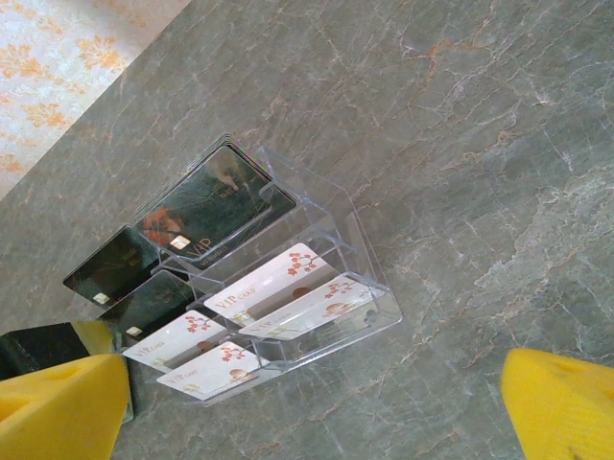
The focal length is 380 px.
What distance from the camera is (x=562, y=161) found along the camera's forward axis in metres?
0.209

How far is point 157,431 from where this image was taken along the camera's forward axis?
0.350 meters

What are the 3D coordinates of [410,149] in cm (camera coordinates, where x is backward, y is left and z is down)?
(-25.9, -6.9, -5.3)

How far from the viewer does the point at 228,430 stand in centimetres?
30.5

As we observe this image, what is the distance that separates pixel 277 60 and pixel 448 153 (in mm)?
188

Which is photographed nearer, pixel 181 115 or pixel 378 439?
pixel 378 439

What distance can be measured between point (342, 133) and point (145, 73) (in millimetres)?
317

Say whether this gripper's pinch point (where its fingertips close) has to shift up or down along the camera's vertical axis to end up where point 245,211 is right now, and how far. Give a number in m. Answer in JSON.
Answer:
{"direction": "up", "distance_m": 0.044}

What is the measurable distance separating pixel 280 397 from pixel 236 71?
11.93 inches

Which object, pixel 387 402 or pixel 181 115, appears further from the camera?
pixel 181 115

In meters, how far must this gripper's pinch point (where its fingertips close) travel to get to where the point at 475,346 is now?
0.160

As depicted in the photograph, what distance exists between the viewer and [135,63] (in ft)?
1.598

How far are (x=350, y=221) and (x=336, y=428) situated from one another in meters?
0.144

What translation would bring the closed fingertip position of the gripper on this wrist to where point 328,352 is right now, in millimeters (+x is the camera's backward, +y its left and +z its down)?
(-174, -12, 54)

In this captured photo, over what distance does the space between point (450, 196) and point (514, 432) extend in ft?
0.451

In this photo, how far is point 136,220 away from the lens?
0.730 feet

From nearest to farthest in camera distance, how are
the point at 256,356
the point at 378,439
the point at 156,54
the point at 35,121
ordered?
the point at 378,439
the point at 256,356
the point at 156,54
the point at 35,121

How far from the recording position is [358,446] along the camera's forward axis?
24.5cm

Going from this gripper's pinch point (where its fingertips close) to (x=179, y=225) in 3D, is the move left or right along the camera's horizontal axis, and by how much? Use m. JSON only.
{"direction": "left", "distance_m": 0.078}

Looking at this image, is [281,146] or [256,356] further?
[281,146]

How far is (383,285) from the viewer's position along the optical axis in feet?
0.824

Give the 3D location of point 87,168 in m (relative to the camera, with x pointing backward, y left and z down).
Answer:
(-0.512, 0.307, -0.081)

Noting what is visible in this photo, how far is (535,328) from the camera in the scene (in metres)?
0.203

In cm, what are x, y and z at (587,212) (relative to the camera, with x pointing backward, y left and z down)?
(-19.9, -14.8, -0.8)

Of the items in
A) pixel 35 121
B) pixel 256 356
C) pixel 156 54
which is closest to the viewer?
pixel 256 356

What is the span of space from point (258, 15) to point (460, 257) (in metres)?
0.304

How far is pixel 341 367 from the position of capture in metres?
0.261
